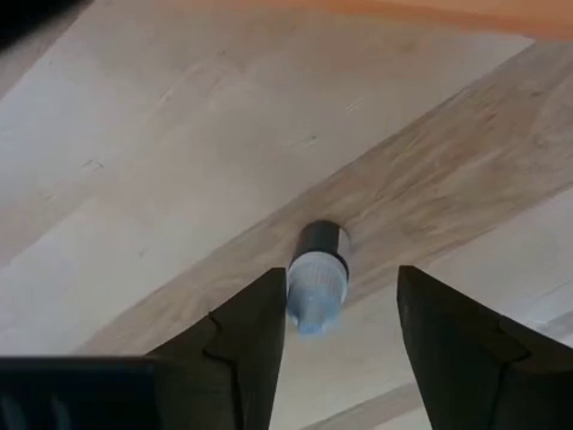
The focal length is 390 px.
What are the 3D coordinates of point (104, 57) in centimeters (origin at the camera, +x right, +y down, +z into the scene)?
(-6.1, -5.3, 13.4)

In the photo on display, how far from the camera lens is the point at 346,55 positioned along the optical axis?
0.390 feet

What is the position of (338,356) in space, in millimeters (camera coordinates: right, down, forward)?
(22, 60, 162)

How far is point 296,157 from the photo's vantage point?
0.438 ft

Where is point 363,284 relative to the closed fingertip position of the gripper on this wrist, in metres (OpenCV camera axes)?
(0.013, 0.007, 0.039)

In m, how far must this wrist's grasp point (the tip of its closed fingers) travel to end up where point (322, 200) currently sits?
0.039

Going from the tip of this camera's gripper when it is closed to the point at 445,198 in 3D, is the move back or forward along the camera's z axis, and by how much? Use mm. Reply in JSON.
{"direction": "forward", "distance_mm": 20}

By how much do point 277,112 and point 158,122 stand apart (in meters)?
0.043

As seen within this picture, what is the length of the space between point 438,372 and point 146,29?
0.130 metres

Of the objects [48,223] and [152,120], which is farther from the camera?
[48,223]

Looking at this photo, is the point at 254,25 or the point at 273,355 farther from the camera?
the point at 254,25

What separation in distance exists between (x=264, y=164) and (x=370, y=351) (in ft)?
0.290

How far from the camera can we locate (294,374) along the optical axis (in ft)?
0.558

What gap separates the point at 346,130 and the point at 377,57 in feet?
0.079

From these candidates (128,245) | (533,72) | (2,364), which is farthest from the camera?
(128,245)

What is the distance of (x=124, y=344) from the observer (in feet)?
0.598

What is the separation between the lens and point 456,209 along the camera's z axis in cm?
13.0

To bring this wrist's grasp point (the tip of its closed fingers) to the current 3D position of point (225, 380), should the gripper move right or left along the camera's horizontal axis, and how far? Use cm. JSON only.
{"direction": "left", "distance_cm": 2.5}

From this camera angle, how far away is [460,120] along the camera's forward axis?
0.119 metres

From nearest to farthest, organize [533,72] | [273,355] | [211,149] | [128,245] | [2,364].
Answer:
1. [2,364]
2. [273,355]
3. [533,72]
4. [211,149]
5. [128,245]

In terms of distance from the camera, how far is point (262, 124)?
13.2 centimetres

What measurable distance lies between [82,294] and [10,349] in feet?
0.202

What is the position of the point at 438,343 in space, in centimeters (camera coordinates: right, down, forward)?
(3.1, 2.6, 7.5)

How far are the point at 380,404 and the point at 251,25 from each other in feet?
0.522

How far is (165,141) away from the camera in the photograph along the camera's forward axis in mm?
141

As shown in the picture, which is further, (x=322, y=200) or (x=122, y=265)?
(x=122, y=265)

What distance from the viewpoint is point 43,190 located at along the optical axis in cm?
15.8
